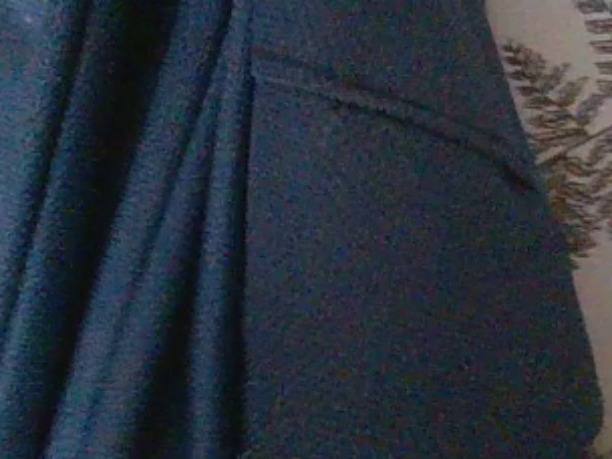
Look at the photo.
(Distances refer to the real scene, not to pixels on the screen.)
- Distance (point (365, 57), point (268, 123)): 1.1 centimetres
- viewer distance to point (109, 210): 9.7 centimetres
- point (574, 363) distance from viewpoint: 7.8 centimetres
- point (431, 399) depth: 6.8 centimetres
